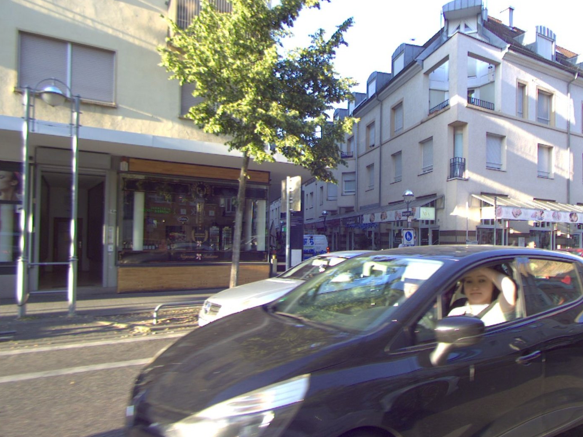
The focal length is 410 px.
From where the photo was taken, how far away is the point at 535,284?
3396mm

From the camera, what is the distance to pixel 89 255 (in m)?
15.0

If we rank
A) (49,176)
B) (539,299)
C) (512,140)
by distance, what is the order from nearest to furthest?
(539,299)
(49,176)
(512,140)

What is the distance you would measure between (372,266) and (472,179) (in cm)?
1707

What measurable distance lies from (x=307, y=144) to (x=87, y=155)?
5860 mm

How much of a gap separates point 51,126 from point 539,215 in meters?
19.2

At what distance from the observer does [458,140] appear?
19108mm

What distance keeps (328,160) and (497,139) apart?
14.2m

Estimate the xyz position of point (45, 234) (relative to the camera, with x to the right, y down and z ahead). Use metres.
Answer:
(-8.99, 0.56, 15.75)

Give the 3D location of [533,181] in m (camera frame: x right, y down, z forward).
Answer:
(12.43, -1.85, 20.57)

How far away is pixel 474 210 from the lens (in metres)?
18.4

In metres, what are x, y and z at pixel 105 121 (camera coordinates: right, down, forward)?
(-5.04, -2.52, 11.65)

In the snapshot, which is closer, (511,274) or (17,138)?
(511,274)

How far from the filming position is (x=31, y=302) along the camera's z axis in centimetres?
980

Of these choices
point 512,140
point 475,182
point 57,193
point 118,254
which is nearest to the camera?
point 118,254

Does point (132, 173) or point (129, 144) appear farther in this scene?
point (132, 173)

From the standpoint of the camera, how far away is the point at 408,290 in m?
3.41

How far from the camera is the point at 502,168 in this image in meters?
19.5

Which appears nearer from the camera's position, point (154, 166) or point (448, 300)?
point (448, 300)

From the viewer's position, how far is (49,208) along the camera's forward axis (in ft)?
52.1

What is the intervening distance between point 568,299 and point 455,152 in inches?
683

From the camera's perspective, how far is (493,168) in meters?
19.2

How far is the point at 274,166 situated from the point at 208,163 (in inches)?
79.9
